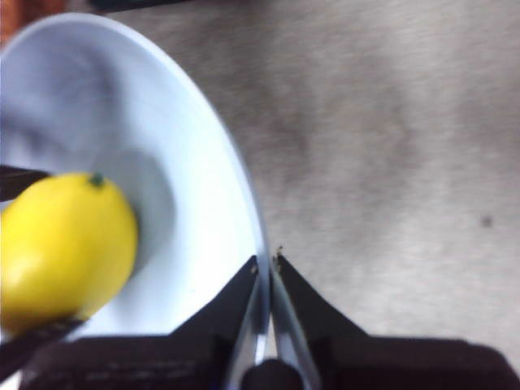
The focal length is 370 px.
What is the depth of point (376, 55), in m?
0.19
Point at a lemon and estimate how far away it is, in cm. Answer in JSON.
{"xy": [69, 227], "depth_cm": 15.6}
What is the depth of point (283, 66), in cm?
21.6
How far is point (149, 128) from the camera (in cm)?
16.9
